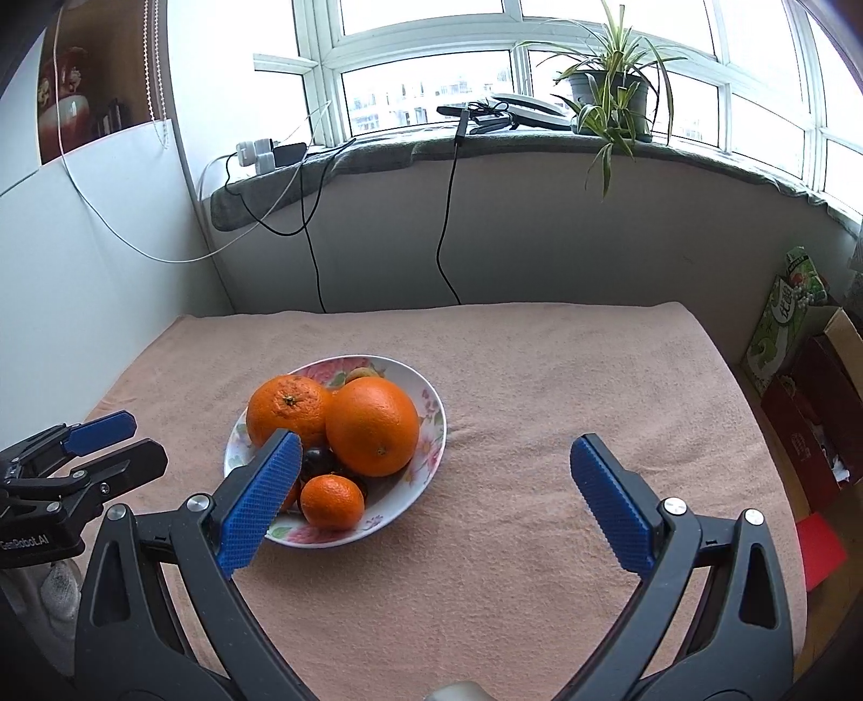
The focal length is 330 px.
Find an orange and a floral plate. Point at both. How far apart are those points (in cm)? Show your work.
Orange: pixel (372, 422), depth ≈ 19.2 cm
Floral plate: pixel (391, 495), depth ≈ 19.7 cm
Offset across the image ≈ 5.2 cm
Depth offset = 19.7 - 19.2 = 0.5 cm
Total distance = √(offset across the image² + depth offset²) = √(5.2² + 0.5²) = 5.2 cm
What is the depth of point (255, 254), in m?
0.554
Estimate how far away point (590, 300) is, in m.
0.506
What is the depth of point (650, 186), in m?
0.381
